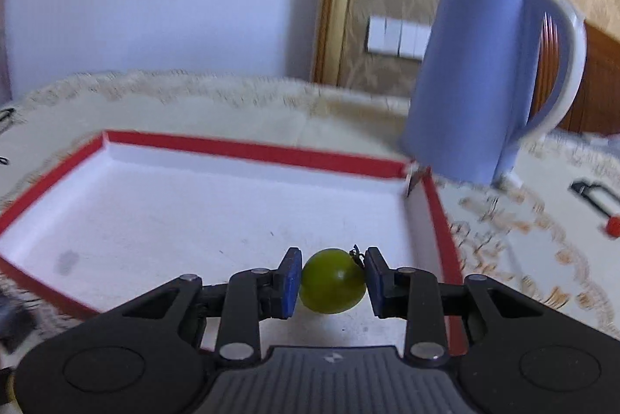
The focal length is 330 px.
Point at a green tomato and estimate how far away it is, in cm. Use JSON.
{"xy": [333, 286], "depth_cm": 13.2}
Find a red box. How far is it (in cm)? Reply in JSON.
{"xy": [258, 149], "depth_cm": 27.9}
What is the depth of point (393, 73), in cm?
84.4
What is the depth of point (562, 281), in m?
0.213
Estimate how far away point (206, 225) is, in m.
0.229
